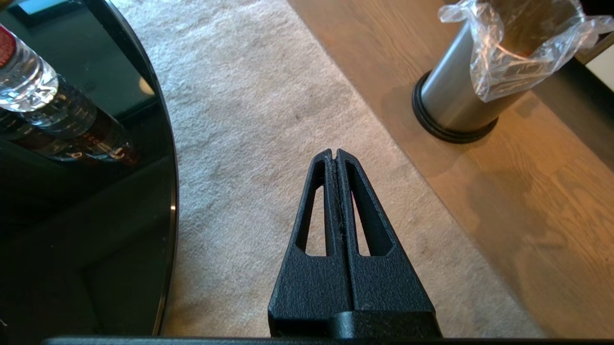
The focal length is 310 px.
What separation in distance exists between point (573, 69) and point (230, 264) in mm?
1094

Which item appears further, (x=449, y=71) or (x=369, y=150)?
(x=369, y=150)

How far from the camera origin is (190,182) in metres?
0.768

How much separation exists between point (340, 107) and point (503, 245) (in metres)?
0.526

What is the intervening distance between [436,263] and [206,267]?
524 mm

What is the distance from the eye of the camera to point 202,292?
688 millimetres

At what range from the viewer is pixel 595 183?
0.789 m

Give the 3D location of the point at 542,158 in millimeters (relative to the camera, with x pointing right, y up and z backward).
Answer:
(614, 56, -809)

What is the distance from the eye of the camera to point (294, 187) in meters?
0.769

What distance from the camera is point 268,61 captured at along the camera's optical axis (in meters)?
0.891

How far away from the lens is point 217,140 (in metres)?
0.805

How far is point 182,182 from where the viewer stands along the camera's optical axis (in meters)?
0.762

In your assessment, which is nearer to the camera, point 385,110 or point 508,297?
point 508,297

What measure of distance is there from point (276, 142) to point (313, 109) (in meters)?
0.138

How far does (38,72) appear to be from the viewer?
31.7cm

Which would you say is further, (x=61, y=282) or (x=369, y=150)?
(x=369, y=150)

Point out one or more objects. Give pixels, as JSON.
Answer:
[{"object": "water bottle", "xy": [24, 81]}]

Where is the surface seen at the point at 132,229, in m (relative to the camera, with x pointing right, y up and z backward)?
(-0.167, -0.047, -0.297)
